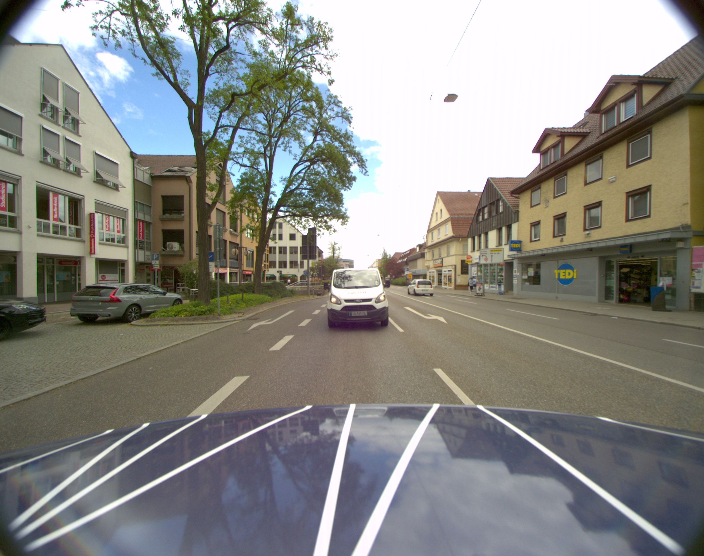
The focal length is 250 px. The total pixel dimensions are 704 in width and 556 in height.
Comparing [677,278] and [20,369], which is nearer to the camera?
[20,369]

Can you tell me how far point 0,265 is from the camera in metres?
14.5

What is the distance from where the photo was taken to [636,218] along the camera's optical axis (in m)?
12.2

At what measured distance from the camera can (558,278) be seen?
1664cm

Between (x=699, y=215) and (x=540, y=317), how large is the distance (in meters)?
7.67

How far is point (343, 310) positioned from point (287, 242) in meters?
54.4

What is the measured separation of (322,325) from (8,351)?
8703 mm

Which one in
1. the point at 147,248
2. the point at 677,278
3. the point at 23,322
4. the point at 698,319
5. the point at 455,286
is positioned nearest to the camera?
the point at 23,322

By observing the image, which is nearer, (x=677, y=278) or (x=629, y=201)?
(x=677, y=278)

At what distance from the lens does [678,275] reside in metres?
10.4

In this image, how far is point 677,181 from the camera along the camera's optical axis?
10545 millimetres

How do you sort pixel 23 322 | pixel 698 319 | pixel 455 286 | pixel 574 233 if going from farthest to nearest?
pixel 455 286 > pixel 574 233 > pixel 698 319 > pixel 23 322

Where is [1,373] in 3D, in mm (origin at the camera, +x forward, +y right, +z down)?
(4943, -7035, 1859)

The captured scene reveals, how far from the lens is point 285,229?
58366 mm

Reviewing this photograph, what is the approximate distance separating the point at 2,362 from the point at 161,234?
21.6 metres

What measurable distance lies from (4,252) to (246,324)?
14105mm

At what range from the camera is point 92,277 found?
16.9 meters

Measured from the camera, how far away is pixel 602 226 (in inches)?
539

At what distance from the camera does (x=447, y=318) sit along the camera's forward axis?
976cm

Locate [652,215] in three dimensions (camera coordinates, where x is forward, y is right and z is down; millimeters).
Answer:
(11401, 13788, -3019)

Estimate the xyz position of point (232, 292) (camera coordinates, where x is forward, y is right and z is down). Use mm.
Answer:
(18099, -8842, 858)

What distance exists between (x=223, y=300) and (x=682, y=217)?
21.8 metres
